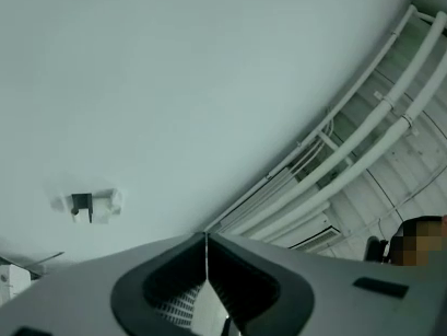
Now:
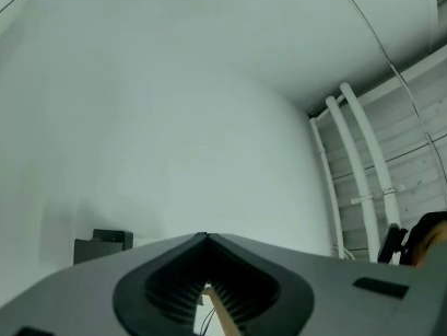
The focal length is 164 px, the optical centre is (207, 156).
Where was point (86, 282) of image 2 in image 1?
on the gripper
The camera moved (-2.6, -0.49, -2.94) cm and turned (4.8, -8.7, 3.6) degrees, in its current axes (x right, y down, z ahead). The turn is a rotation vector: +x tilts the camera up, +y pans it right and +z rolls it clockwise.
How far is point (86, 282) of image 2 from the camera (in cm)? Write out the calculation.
Same point in image 1: it moves with the camera, so can't triangulate
Depth ≈ 5.0 cm
